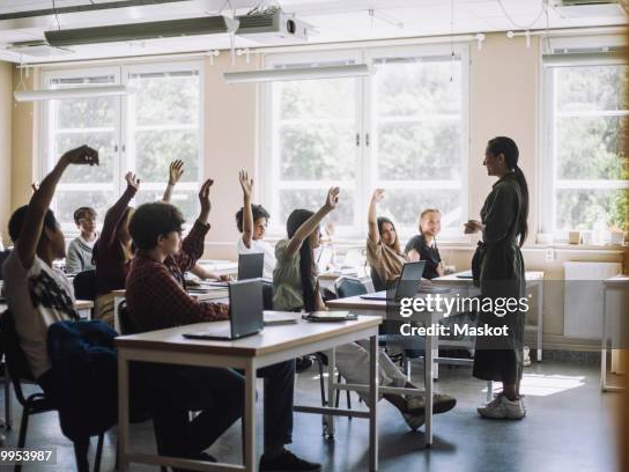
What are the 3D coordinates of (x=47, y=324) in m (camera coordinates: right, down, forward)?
(-1.01, 0.34, 3.21)

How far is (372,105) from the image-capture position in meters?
8.31

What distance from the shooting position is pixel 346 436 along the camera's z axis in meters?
4.46

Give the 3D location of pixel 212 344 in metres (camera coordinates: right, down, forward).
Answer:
(-0.33, 0.35, 2.75)

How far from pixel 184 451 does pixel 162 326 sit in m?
0.48

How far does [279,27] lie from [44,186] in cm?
327

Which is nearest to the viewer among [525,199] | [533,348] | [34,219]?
[34,219]

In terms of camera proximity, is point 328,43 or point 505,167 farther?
point 328,43

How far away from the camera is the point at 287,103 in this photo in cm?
868

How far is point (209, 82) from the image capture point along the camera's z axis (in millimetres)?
8847

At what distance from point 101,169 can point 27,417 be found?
260 inches

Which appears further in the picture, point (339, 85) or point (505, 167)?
point (339, 85)

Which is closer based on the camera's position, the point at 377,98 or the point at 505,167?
the point at 505,167

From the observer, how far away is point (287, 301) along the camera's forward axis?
15.3 ft

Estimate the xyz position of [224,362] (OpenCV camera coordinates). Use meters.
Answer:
(-0.29, 0.41, 2.74)

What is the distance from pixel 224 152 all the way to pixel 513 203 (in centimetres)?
452

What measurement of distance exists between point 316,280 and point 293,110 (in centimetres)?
429

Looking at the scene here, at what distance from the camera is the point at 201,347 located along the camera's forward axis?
272 centimetres

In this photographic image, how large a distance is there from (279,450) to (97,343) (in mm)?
951

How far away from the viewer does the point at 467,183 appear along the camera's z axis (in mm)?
7862

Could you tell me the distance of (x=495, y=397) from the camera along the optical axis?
527cm

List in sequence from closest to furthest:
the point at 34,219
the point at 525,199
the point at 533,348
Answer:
the point at 34,219 < the point at 525,199 < the point at 533,348

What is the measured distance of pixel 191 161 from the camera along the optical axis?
29.7 ft
